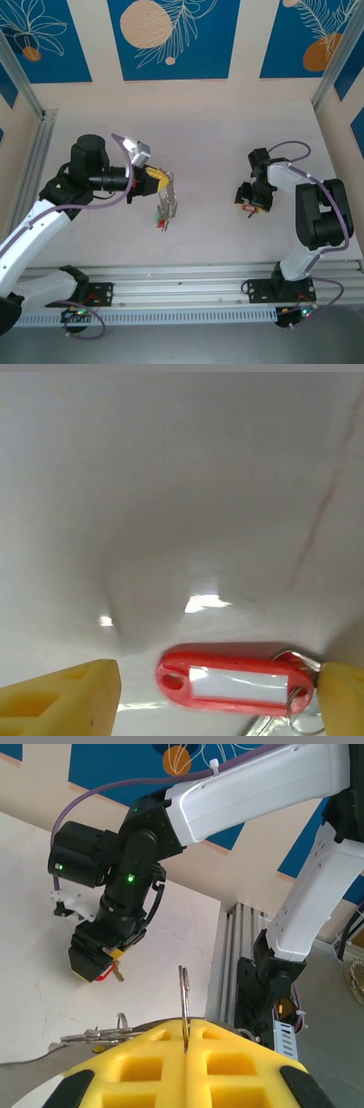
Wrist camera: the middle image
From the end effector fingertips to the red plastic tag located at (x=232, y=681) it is 0.2 in.
